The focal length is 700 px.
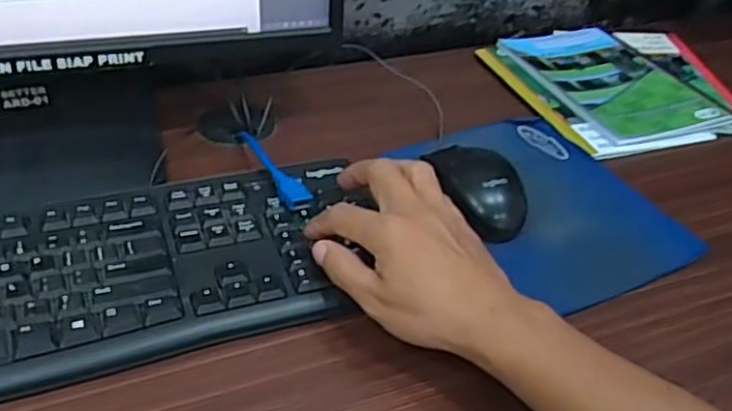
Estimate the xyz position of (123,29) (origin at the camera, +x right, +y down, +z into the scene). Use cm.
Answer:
(-17.7, -12.7, 51.6)

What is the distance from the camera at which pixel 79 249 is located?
1.474 feet

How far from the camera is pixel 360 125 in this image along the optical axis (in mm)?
624

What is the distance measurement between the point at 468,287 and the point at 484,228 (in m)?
0.14

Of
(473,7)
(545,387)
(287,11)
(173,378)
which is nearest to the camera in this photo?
(545,387)

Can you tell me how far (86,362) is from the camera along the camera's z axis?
0.39 metres

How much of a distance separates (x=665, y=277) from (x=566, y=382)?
200 millimetres

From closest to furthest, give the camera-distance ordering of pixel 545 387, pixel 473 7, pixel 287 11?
pixel 545 387
pixel 287 11
pixel 473 7

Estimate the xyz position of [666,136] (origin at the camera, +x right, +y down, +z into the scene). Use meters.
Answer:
(0.271, -0.061, 0.637)

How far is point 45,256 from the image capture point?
0.44 meters

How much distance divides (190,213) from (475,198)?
0.21 m

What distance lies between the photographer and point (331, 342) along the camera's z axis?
0.43 m

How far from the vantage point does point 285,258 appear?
0.46m

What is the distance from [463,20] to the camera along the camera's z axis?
0.80 m

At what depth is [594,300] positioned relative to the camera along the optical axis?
0.47 m

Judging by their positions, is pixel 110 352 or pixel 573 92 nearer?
pixel 110 352

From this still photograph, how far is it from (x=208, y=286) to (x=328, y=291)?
7.5 cm

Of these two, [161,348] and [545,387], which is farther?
[161,348]

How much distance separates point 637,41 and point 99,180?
0.61 metres

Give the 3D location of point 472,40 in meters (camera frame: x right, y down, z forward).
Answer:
(0.121, -0.188, 0.814)

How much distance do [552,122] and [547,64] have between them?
109 mm

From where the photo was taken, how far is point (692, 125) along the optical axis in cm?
64.9

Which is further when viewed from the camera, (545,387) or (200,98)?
(200,98)
